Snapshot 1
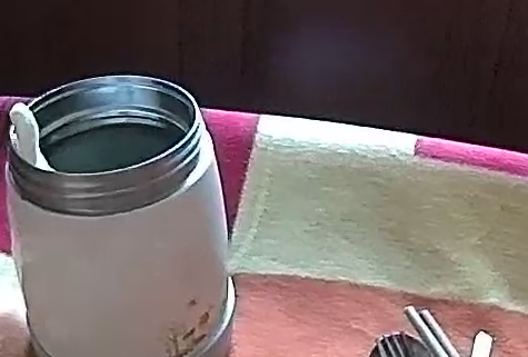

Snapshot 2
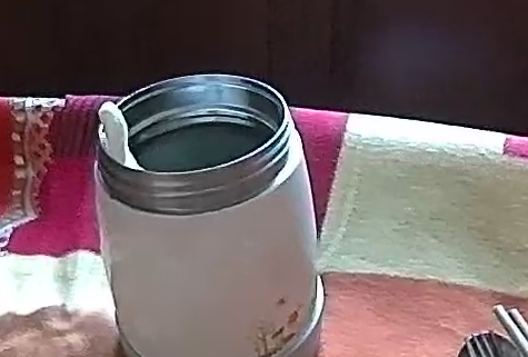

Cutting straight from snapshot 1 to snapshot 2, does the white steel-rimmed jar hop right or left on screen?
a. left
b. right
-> b.
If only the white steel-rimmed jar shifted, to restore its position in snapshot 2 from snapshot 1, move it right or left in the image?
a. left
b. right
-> b.
